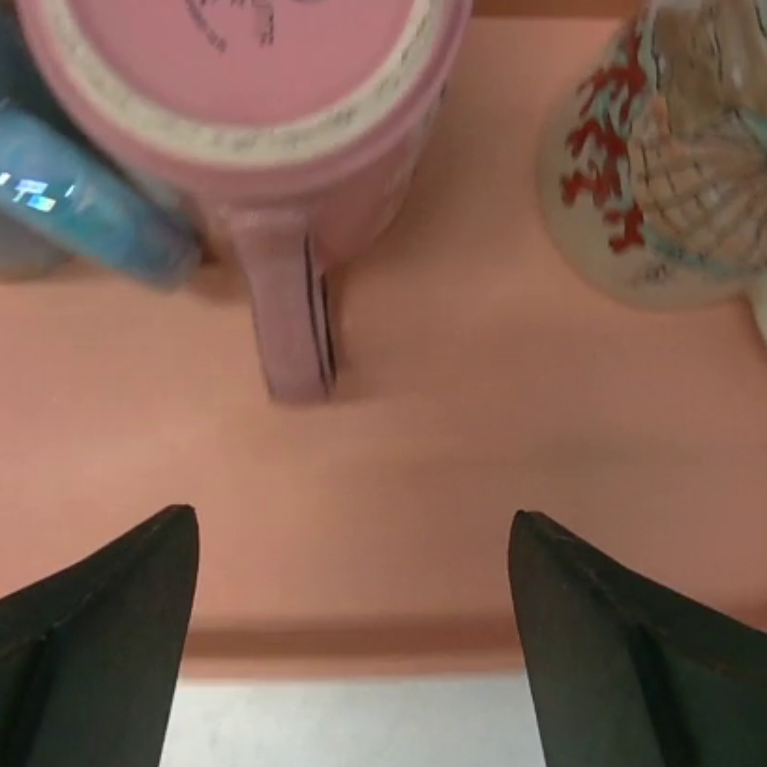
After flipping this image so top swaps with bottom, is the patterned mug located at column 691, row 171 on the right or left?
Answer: Right
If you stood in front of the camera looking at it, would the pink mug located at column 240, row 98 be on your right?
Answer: Yes
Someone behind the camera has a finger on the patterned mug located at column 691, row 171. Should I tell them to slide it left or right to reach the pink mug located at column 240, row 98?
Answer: Left
